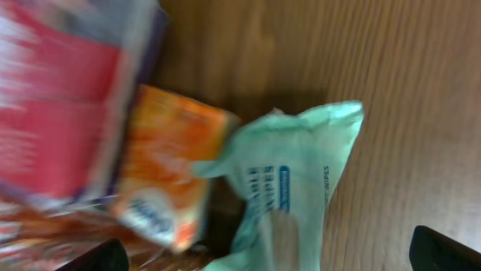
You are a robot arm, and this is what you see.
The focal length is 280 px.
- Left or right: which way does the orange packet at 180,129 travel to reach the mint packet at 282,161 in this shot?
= right
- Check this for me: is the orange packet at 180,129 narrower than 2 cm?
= No
